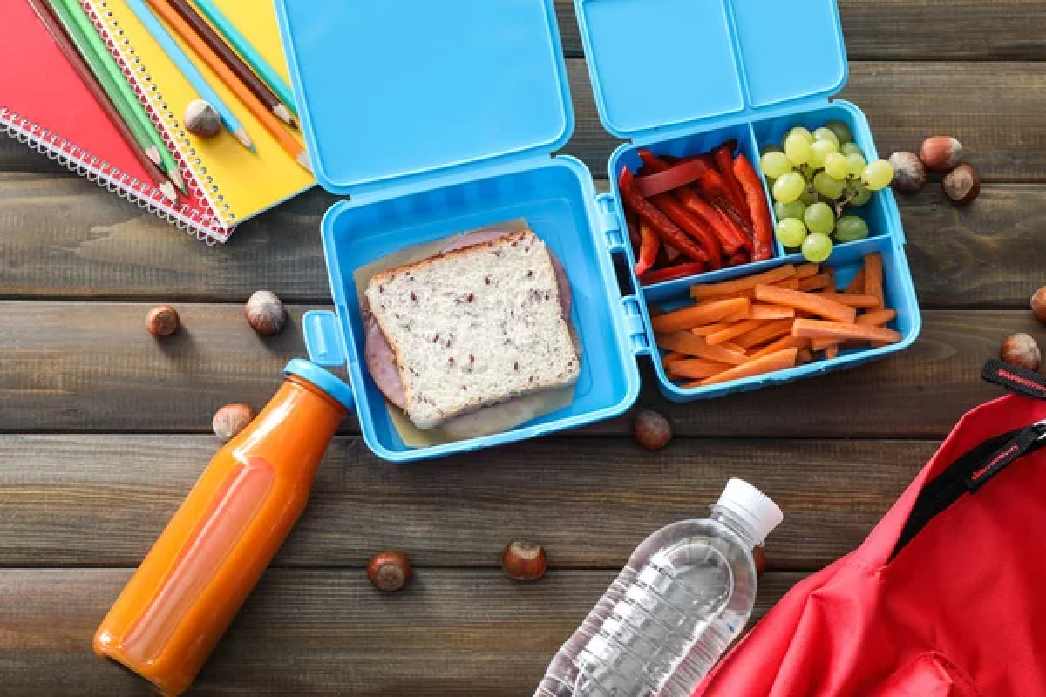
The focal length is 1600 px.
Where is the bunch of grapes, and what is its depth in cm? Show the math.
Location: (821, 187)
Endpoints: (813, 262), (828, 122)
Span in the image = √((828 - 813)² + (262 - 122)²) = 141 px
Actual span ≈ 7.8 cm
Depth = focal length × actual span / span in the image = 1600 × 7.8 / 141 = 88.5 cm
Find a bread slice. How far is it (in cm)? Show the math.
Location: (475, 326)
Endpoints: (389, 344), (558, 309)
Span in the image = √((558 - 389)² + (344 - 309)²) = 173 px
Actual span ≈ 9.8 cm
Depth = focal length × actual span / span in the image = 1600 × 9.8 / 173 = 90.6 cm
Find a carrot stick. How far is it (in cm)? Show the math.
Location: (842, 331)
Endpoints: (792, 326), (900, 337)
Span in the image = √((900 - 792)² + (337 - 326)²) = 109 px
Actual span ≈ 6.0 cm
Depth = focal length × actual span / span in the image = 1600 × 6.0 / 109 = 88.1 cm
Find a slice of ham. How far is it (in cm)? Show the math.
Location: (382, 347)
Endpoints: (366, 368), (550, 250)
Span in the image = √((550 - 366)² + (368 - 250)²) = 219 px
Actual span ≈ 12.4 cm
Depth = focal length × actual span / span in the image = 1600 × 12.4 / 219 = 90.6 cm
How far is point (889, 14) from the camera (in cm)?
96.7
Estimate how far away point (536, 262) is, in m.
0.915
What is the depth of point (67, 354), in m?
0.923
